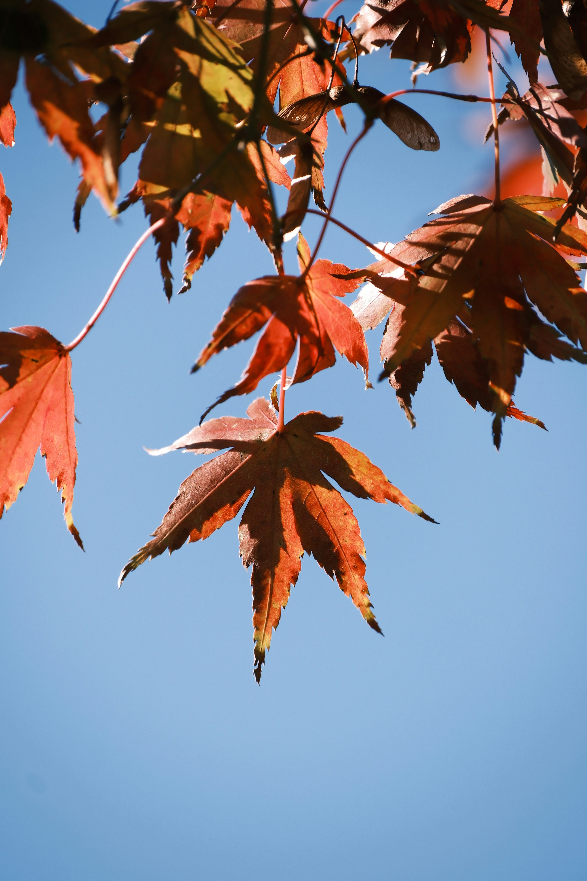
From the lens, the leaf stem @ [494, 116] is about 14 centimeters away.
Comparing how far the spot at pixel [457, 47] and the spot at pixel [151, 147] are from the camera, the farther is the spot at pixel [457, 47].
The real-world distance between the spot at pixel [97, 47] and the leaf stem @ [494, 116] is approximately 8 centimeters.
